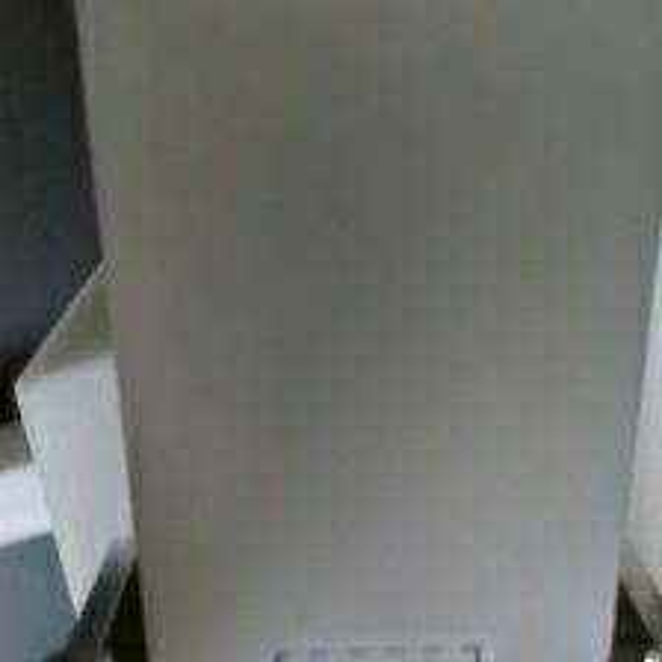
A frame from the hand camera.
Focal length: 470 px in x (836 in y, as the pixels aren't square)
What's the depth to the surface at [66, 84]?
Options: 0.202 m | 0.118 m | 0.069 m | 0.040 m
0.202 m
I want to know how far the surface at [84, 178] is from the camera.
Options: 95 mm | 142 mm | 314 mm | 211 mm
211 mm
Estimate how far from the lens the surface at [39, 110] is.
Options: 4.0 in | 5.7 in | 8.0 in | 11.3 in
8.0 in
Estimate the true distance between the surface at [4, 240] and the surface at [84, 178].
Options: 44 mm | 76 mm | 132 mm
44 mm
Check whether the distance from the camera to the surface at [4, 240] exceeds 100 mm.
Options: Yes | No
Yes
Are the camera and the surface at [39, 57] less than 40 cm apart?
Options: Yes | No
Yes
